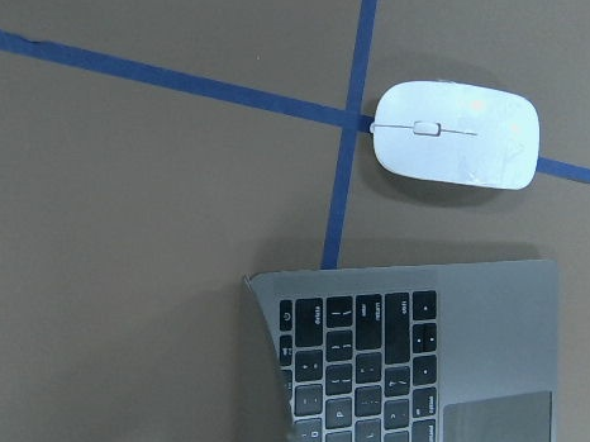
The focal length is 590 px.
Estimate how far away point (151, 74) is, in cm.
31.2
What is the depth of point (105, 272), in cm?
30.9
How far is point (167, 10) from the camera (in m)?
0.315
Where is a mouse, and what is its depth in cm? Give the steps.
Position in the image: (439, 131)
Opposite edges: (449, 181), (461, 83)
Size in pixels = √((461 − 449)² + (181 − 83)²) = 99 px
True size ≈ 5.8 cm
Depth = focal length × true size ÷ size in pixels = 590 × 5.8 ÷ 99 = 34.6 cm
